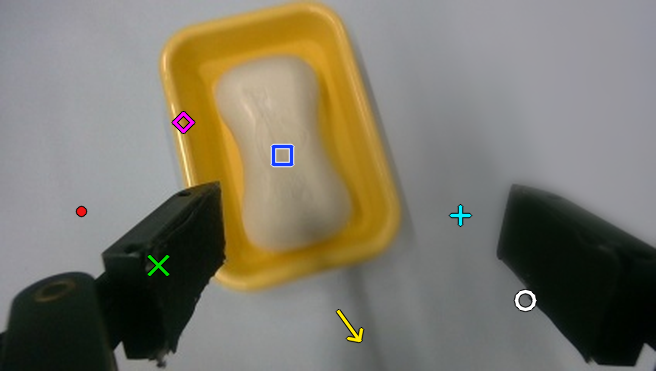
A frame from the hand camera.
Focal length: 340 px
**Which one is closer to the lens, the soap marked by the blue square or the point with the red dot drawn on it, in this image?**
the soap marked by the blue square

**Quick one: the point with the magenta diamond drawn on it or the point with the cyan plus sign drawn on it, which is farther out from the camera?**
the point with the cyan plus sign drawn on it

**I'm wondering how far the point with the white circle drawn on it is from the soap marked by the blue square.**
about 6.2 inches

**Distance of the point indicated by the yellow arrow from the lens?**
about 7.1 inches

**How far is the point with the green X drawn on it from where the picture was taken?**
about 2.4 inches

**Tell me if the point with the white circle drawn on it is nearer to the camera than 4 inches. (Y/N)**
N

